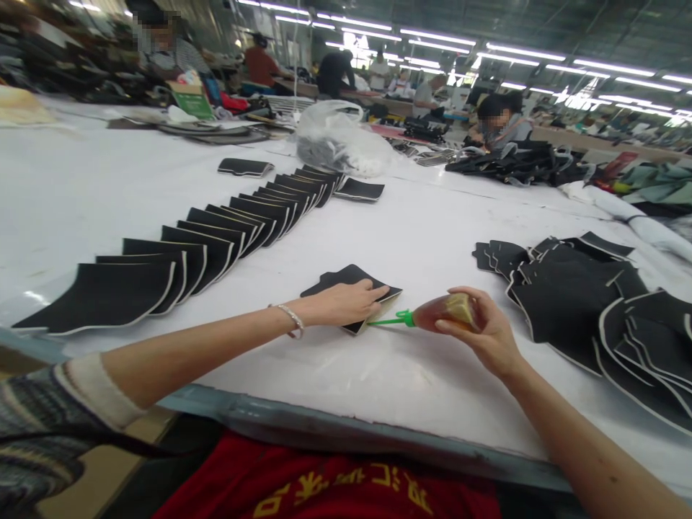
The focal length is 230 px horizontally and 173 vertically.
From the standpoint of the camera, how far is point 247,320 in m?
0.237

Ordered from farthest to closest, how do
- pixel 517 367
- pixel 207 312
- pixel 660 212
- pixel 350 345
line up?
pixel 660 212 > pixel 207 312 > pixel 350 345 > pixel 517 367

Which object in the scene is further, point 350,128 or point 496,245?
point 350,128

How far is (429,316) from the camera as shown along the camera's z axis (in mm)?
257

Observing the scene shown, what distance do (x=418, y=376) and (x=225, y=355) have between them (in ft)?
0.729

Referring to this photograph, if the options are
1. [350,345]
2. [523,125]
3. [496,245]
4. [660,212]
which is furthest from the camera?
[523,125]

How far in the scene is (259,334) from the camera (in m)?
0.232

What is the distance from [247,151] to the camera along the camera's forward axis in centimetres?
92.5

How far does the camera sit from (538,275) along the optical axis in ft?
1.146

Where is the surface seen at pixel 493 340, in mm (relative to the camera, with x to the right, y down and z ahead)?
(164, 120, 222)

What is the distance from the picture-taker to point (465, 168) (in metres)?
0.933

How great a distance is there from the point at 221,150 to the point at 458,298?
105.3cm

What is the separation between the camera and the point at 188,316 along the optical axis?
34.2 centimetres

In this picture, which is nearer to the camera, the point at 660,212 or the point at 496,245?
the point at 496,245

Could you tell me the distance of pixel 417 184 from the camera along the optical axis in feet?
2.653

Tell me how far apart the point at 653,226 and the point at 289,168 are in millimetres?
1269

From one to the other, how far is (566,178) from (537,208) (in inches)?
20.93

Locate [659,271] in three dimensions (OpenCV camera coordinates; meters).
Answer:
(0.851, 0.041, 0.471)

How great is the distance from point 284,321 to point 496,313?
0.235 meters

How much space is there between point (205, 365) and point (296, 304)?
4.05 inches

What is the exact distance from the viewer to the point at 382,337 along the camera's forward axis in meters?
0.318

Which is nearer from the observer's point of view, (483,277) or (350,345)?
(350,345)

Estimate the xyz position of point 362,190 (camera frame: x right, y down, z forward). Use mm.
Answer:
(54, -271, 675)
